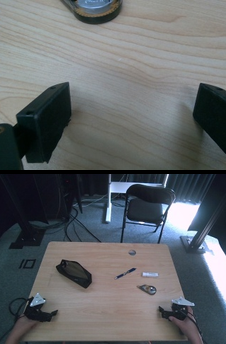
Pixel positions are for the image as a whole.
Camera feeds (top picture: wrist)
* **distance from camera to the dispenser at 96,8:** 0.133 meters
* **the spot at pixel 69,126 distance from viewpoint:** 0.100 meters
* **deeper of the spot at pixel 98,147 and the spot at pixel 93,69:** The spot at pixel 93,69
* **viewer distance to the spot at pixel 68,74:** 0.117 meters
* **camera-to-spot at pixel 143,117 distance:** 0.101 meters
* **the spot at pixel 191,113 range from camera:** 0.102 meters
